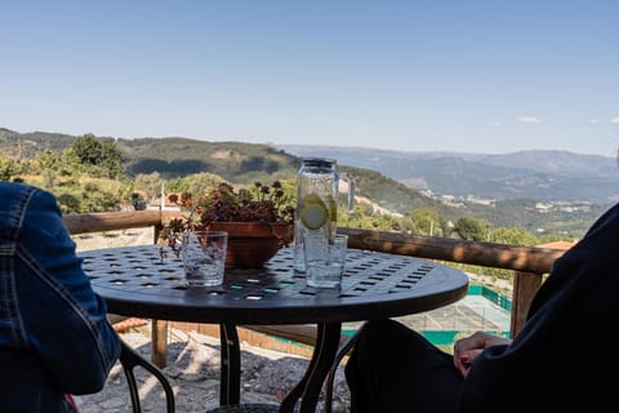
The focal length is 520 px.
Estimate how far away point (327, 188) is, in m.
1.357
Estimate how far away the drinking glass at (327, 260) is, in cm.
128.1
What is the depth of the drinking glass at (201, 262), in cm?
127.2
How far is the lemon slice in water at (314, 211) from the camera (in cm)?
132.0
